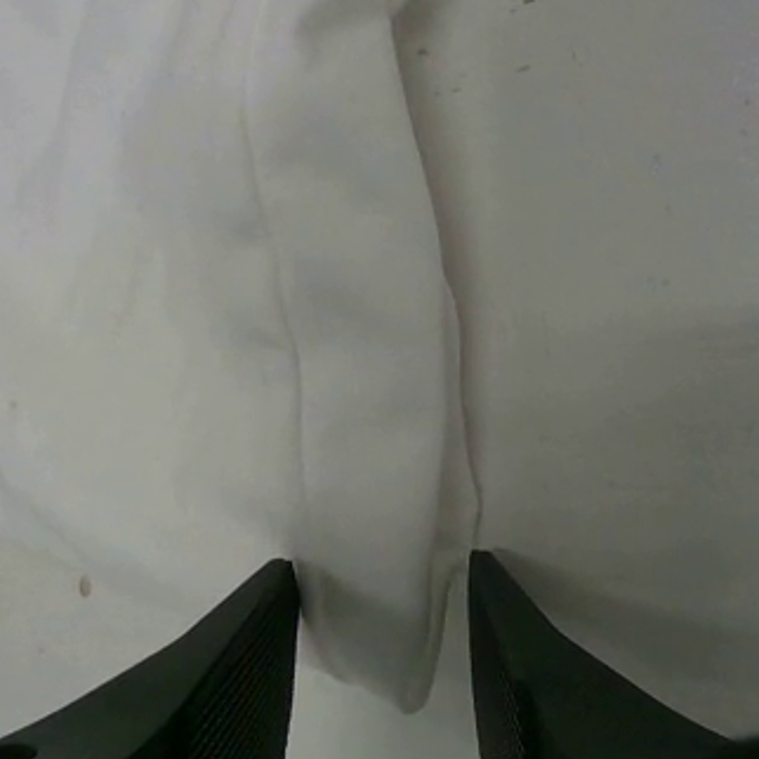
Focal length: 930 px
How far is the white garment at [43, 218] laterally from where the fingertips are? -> left by 2.9 in
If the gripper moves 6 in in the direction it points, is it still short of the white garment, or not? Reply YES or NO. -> NO
